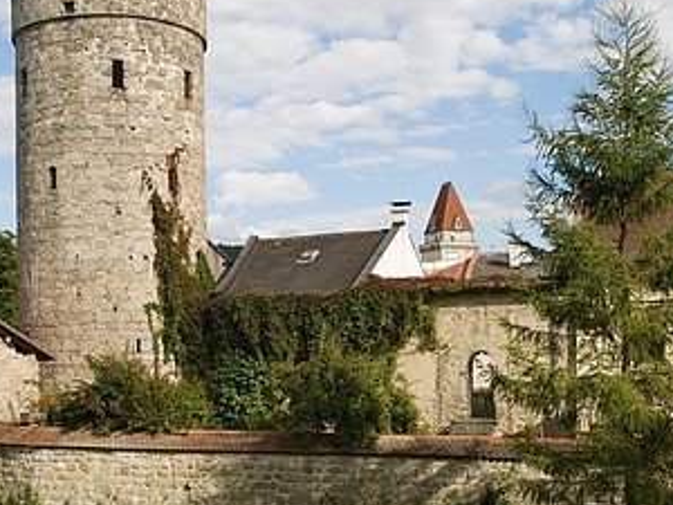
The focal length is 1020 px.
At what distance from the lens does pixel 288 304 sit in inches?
930

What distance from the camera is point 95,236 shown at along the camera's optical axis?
23437 millimetres

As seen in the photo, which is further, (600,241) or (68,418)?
(68,418)

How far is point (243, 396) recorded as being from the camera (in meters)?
23.6

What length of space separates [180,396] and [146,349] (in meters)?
5.19

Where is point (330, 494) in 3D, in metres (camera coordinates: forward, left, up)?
(17.26, 0.11, -4.01)

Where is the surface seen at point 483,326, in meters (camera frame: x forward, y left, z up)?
(23.11, -3.23, -1.62)

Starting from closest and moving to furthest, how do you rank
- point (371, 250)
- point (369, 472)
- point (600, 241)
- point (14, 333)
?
point (600, 241) → point (369, 472) → point (14, 333) → point (371, 250)

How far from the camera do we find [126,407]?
1866 cm

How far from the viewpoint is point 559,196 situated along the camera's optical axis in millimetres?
13229

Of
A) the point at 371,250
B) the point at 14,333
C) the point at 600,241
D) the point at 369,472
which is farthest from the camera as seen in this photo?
the point at 371,250

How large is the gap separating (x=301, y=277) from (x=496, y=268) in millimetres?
19645

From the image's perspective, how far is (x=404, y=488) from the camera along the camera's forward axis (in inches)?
665

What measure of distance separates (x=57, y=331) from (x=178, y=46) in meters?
7.46

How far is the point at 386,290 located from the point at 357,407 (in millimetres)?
6582

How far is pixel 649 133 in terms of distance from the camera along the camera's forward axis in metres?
12.9

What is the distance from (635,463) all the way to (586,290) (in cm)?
204

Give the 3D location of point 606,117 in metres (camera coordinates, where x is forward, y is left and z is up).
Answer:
(13.04, -3.38, 1.70)

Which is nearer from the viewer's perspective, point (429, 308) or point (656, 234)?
point (656, 234)

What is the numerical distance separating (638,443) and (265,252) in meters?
17.9

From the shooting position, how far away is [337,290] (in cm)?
2538

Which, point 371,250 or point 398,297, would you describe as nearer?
point 398,297

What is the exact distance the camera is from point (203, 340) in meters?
24.1
